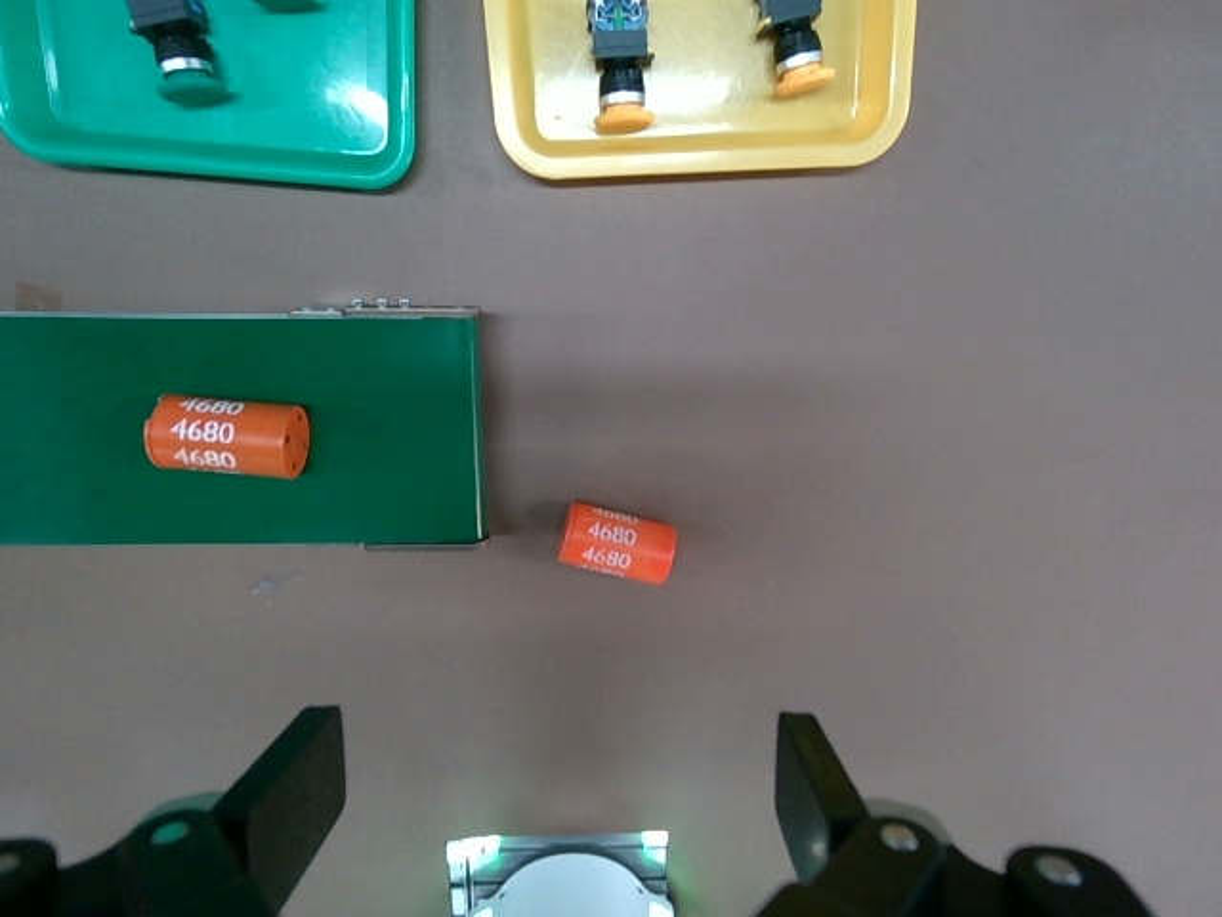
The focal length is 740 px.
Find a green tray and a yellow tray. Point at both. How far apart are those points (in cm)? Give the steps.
Green tray: pixel (384, 381), depth ≈ 46.5 cm
Yellow tray: pixel (722, 123), depth ≈ 49.1 cm
Gap across the image ≈ 27.9 cm
Depth gap = 49.1 − 46.5 = 2.6 cm
Total distance = √(gap across the image² + depth gap²) = √(27.9² + 2.6²) = 28.0 cm
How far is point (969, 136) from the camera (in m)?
0.502
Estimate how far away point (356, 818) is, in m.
0.646
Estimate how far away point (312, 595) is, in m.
0.579
